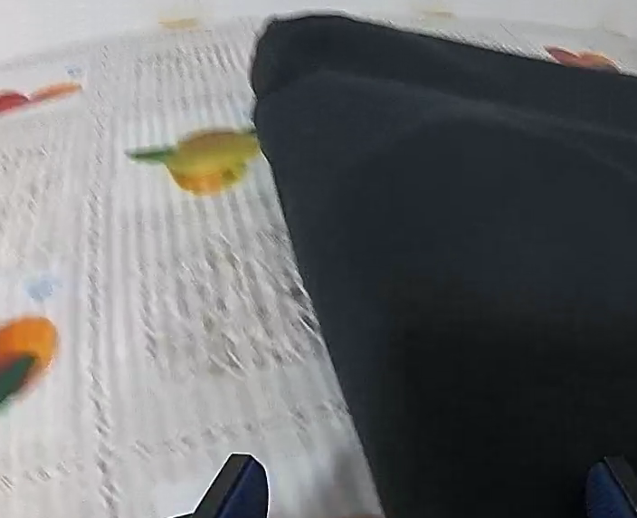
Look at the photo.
Estimate depth: pixel column 388, row 465. Answer in cm.
Answer:
12.8
What is the distance between the camera and the dark navy garment located at column 597, row 325 (cm)?
Answer:
13.9
How far is the fruit-print tablecloth located at column 72, row 253 from where the picture was taken (cm)?
Answer:
22.8
I want to know how far pixel column 57, row 87 is from the camera. Answer in cm.
Answer:
34.8
How far from the camera would you say pixel column 499, row 24 is (cm)?
Answer:
49.1
